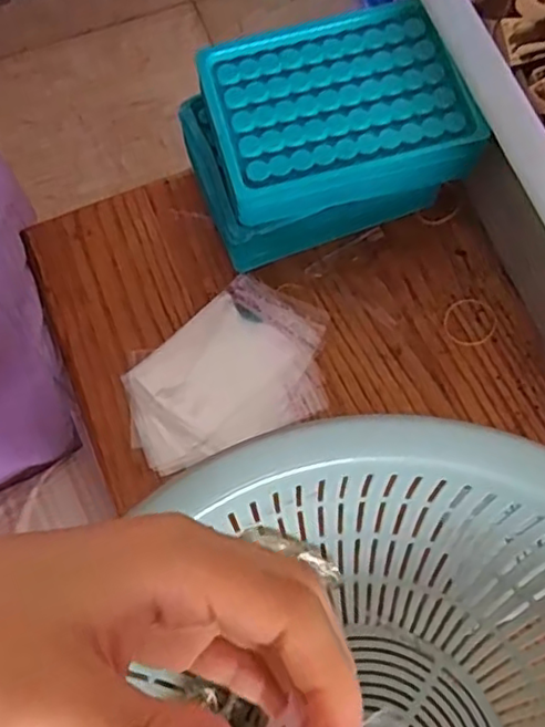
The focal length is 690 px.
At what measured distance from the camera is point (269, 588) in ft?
0.541

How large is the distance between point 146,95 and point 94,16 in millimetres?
166

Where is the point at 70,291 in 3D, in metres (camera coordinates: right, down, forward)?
(-0.122, -0.043, 0.412)

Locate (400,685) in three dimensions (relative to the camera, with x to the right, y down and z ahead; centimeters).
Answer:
(6.2, 15.7, 33.4)

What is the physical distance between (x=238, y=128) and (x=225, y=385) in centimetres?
14.0

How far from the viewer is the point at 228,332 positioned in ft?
1.311

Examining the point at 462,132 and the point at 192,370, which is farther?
the point at 192,370

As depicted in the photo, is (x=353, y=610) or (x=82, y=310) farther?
(x=82, y=310)

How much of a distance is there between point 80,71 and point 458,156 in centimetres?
93.2

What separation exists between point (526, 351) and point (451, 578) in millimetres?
143

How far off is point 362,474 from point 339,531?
0.185ft

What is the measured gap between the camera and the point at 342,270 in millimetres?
415

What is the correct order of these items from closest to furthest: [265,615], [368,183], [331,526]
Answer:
[265,615], [331,526], [368,183]

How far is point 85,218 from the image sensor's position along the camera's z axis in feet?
1.420

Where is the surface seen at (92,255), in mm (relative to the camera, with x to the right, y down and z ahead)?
(-111, -67, 422)

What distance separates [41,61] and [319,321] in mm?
941

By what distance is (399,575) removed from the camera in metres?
0.336

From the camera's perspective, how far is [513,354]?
1.307 ft

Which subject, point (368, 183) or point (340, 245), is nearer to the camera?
point (368, 183)

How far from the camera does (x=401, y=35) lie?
0.365m

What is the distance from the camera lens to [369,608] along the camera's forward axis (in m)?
0.343

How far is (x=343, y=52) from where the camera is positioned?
1.190ft

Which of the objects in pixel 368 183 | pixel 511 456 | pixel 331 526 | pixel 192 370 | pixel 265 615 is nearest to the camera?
pixel 265 615
